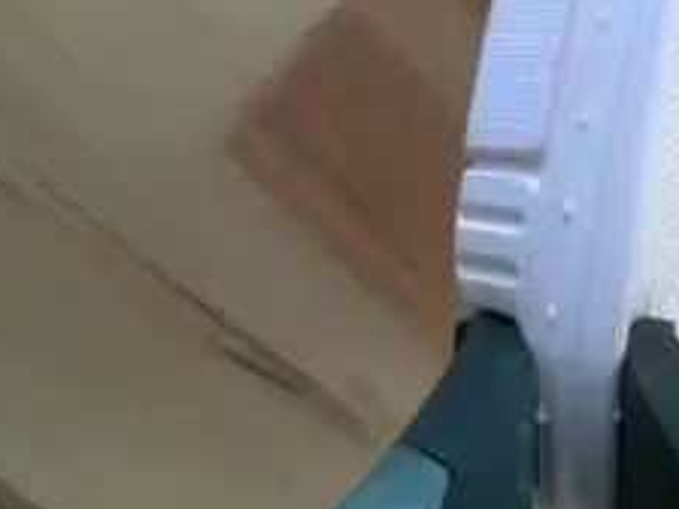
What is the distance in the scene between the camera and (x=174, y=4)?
0.155 metres

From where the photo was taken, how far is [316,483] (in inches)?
6.80

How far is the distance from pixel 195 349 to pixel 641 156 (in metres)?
0.092

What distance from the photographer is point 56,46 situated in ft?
0.490

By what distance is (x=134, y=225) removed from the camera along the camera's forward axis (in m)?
0.157

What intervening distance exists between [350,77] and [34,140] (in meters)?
0.051

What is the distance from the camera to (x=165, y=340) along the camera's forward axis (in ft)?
0.526

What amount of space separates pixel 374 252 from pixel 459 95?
0.106 feet

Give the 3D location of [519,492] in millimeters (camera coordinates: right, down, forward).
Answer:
(13, 16, 68)

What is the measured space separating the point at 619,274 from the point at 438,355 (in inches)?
3.56

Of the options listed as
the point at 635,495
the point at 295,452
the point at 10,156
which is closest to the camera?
the point at 635,495

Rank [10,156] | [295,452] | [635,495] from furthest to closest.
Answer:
[295,452]
[10,156]
[635,495]

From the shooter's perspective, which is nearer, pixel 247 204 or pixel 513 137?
pixel 513 137

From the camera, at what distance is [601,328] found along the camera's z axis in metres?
0.091

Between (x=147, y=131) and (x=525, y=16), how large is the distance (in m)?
0.073

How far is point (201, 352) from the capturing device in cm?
16.3

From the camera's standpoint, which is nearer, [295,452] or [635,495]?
[635,495]

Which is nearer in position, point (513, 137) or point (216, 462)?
point (513, 137)

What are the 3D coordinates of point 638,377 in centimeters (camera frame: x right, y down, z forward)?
(2.7, 1.1, 8.7)

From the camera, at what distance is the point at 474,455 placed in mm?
73

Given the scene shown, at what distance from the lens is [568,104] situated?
0.096 metres

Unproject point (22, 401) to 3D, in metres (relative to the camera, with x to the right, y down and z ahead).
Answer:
(-0.046, 0.021, 0.154)
